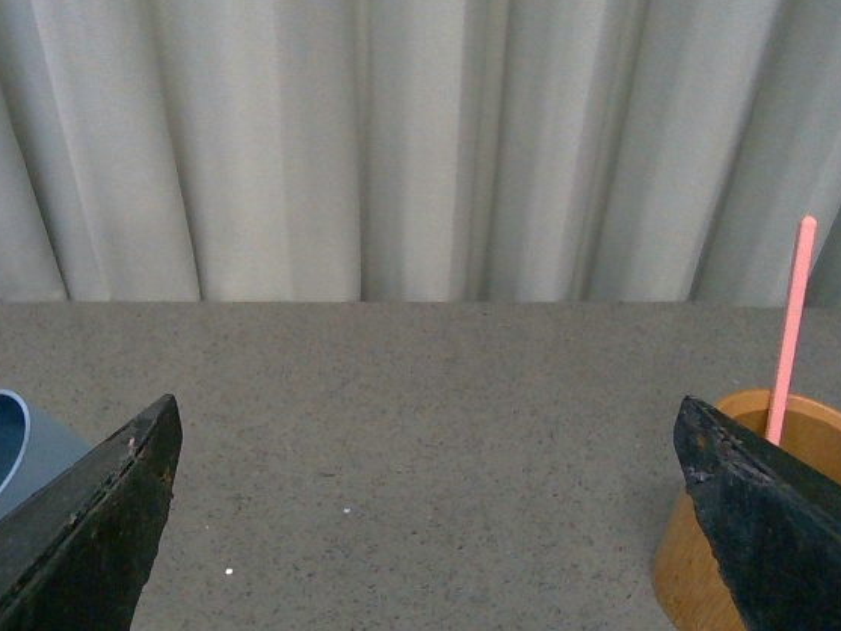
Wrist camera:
If the photo were flipped vertically, which side would the round wooden holder seen at (804, 438) be on, left or right?
A) right B) left

A

If this photo were rotated a quarter turn anticlockwise, which part would the round wooden holder seen at (804, 438) end up in, top or bottom?
A) top B) bottom

A

